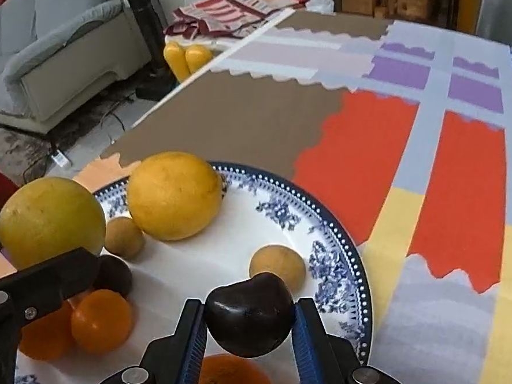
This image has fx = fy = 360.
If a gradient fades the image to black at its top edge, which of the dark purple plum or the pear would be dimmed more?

The pear

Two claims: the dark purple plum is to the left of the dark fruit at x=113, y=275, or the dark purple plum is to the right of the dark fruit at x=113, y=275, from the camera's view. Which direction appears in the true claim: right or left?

Right

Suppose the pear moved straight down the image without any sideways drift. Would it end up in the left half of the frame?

Yes

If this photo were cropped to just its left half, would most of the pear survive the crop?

Yes

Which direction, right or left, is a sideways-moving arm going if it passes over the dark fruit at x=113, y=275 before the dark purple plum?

Right

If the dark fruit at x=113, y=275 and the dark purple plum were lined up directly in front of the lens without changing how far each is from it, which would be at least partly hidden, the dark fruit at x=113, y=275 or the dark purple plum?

The dark fruit

